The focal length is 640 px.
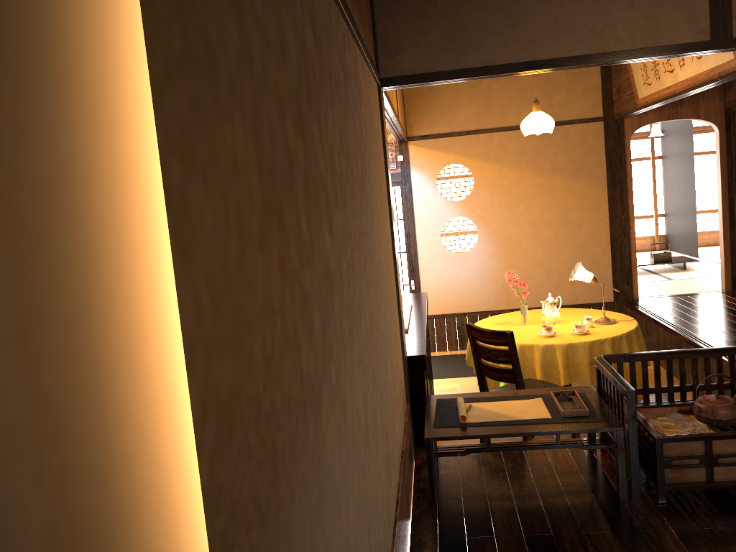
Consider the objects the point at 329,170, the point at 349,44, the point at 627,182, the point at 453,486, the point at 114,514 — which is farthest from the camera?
the point at 627,182

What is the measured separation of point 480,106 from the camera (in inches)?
278

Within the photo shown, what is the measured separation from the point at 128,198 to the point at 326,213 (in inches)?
30.0

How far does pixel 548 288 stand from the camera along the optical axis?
7.21m

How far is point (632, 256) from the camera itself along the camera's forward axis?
7087 millimetres

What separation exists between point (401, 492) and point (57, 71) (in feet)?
7.47

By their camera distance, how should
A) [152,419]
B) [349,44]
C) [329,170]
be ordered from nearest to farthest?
[152,419] < [329,170] < [349,44]

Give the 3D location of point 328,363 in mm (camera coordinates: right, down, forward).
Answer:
(-76, 205, 1233)

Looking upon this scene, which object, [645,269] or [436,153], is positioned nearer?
[436,153]

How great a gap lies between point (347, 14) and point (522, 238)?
5.54m

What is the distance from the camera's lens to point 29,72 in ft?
1.53

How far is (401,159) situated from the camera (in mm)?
7179

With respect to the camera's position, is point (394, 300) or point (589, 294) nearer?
point (394, 300)

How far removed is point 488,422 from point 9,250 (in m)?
2.79

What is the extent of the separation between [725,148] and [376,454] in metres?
6.52

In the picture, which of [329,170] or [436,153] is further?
[436,153]

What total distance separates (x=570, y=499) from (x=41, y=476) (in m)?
2.86

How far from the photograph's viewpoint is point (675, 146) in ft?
33.9

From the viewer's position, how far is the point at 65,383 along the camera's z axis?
48 centimetres

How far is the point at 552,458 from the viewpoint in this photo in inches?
131

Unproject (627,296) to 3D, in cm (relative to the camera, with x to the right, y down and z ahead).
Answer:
(290, 44, 713)

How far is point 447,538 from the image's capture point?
2.66m

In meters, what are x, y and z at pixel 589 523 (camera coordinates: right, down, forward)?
(0.93, 1.11, 2.67)
